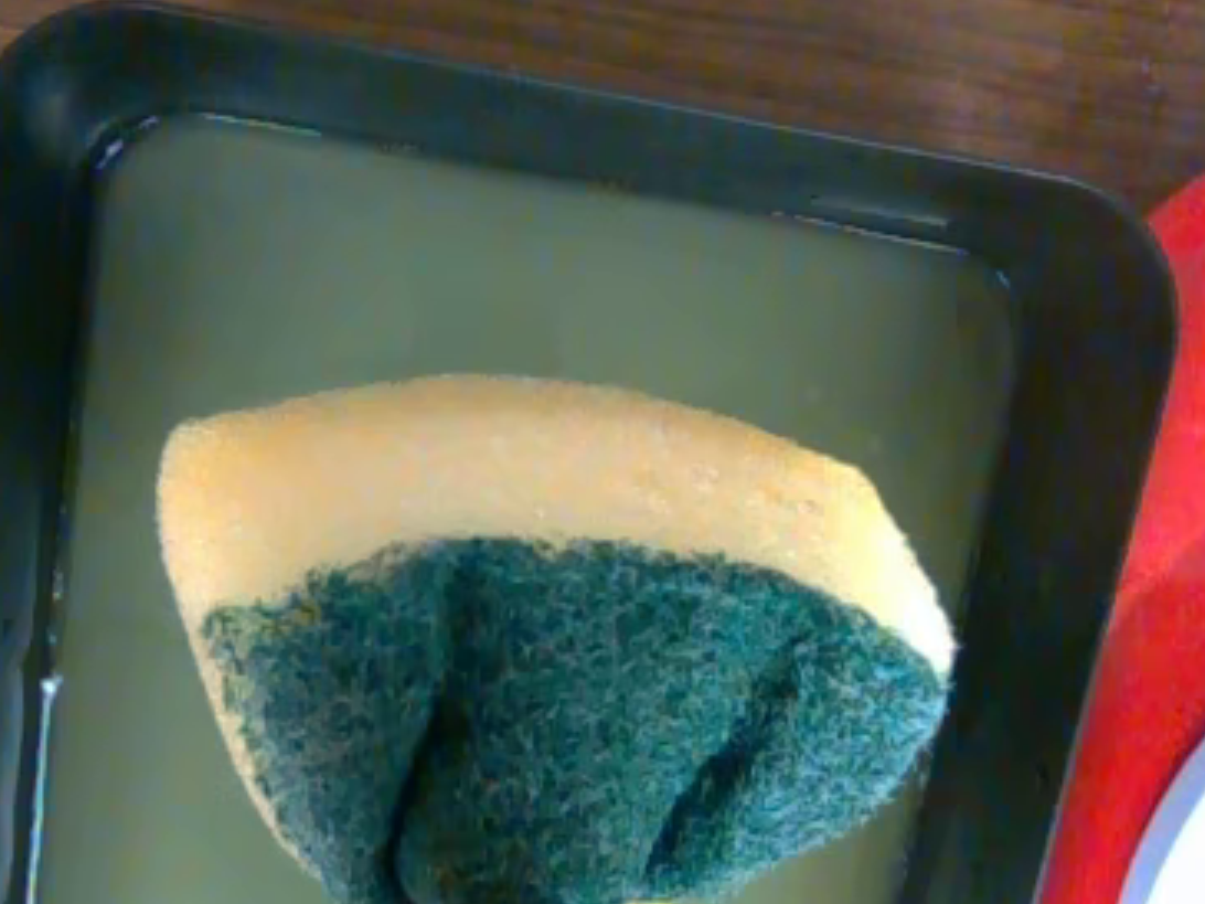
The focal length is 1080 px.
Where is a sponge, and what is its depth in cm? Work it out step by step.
Location: (574, 637)
Edge pixels: (260, 806), (780, 441)
Apparent span = sqrt((780 - 260)^2 + (806 - 441)^2) = 635 px
Physical span ≈ 4.3 cm
Distance = focal length * physical span / apparent span = 1080 * 4.3 / 635 = 7.3 cm
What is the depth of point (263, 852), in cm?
21.4
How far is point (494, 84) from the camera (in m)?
0.159
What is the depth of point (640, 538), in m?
0.066
